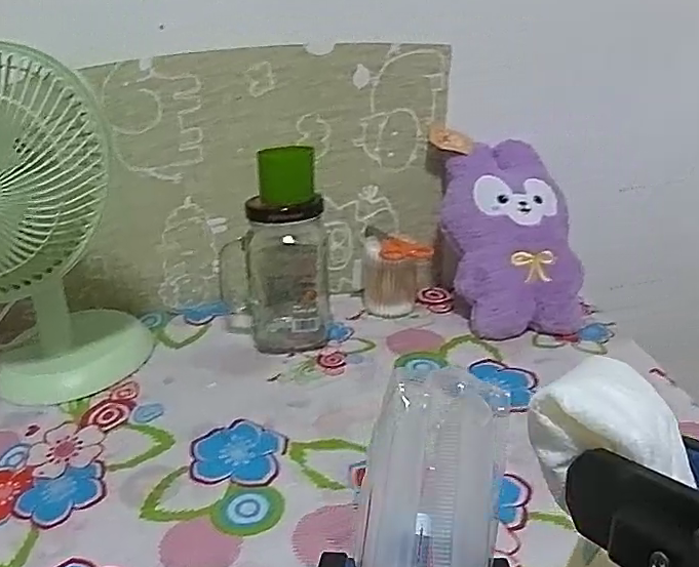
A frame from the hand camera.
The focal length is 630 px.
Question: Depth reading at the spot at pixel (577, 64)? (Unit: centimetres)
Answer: 68.5 cm

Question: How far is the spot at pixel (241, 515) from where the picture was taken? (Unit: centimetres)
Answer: 39.2 cm

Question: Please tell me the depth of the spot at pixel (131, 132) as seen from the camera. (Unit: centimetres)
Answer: 65.1 cm

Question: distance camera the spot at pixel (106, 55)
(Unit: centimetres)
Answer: 61.7 cm

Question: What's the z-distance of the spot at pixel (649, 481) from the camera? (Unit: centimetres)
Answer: 9.8 cm

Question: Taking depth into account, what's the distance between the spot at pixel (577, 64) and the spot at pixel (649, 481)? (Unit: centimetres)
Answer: 69.2 cm

